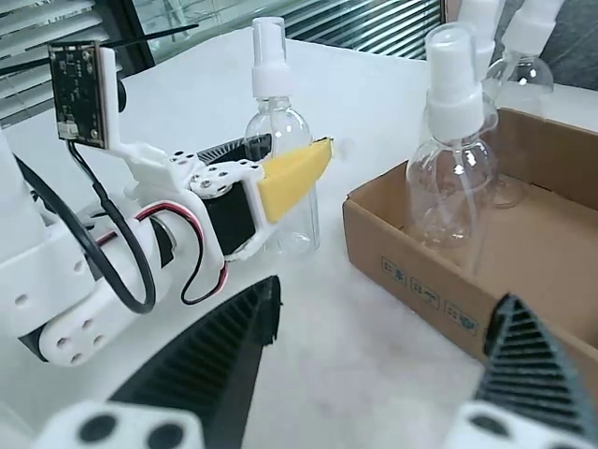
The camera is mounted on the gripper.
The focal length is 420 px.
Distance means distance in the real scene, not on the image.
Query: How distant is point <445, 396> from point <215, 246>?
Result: About 0.133 m
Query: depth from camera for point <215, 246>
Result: About 0.202 m
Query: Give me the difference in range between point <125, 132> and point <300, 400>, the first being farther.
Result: About 0.273 m
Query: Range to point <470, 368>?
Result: About 0.214 m
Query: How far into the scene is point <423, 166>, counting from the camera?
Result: About 0.195 m
